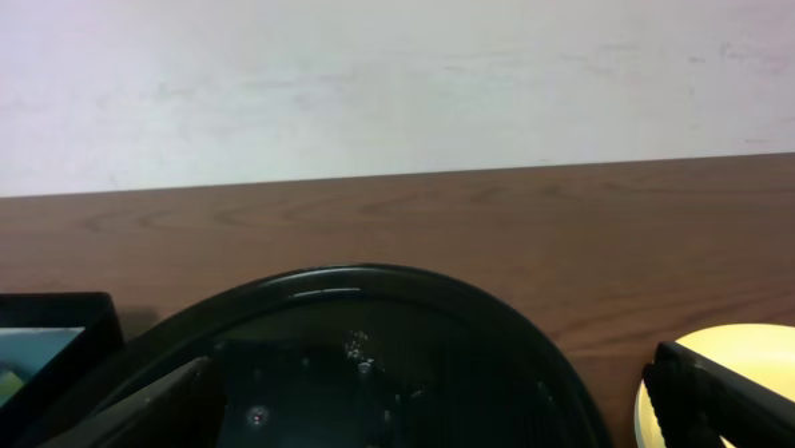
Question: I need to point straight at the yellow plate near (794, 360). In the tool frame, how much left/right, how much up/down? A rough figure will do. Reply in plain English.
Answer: Move the gripper 233 millimeters right and 118 millimeters down.

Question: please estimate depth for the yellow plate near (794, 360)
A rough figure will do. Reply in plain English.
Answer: Its depth is about 270 millimeters.

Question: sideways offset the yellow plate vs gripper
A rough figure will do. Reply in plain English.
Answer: It comes to 233 millimeters right.

